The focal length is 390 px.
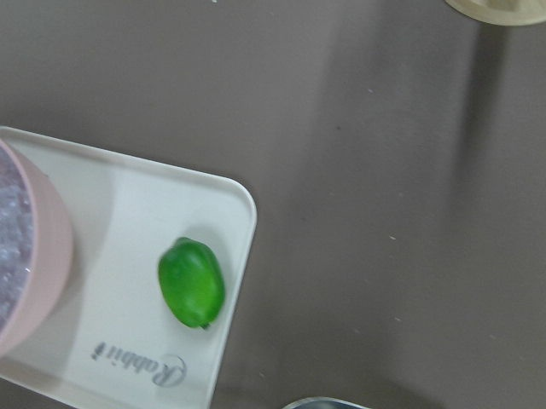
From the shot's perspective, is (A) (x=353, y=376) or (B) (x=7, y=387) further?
(B) (x=7, y=387)

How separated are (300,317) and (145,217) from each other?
0.167m

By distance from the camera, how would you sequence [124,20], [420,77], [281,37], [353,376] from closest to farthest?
[353,376] → [420,77] → [281,37] → [124,20]

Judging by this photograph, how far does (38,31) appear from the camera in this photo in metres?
0.425

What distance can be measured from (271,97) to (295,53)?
48mm

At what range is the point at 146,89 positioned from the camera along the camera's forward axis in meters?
0.390

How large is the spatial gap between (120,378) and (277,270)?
0.165m

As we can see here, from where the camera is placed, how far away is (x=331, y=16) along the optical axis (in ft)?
1.212

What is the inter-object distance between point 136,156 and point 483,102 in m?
0.314

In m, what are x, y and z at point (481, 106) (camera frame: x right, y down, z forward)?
(0.175, -0.081, 0.331)

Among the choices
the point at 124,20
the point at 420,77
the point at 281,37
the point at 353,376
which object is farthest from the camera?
the point at 124,20

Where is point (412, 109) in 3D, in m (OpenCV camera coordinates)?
(0.120, -0.081, 0.341)

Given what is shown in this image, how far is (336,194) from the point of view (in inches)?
13.38

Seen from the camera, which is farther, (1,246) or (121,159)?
(121,159)

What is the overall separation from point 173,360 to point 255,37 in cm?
30.4

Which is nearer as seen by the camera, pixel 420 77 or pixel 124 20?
pixel 420 77

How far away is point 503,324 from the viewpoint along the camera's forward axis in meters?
0.301

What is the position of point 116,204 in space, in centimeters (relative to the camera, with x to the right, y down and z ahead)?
(-14.9, 0.1, 37.2)

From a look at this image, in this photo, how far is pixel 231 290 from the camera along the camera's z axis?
33.6 cm

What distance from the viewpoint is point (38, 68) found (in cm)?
41.7

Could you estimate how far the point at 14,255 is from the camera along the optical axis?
1.046 ft

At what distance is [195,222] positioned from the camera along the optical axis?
0.354 metres

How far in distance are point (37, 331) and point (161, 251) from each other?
140 mm
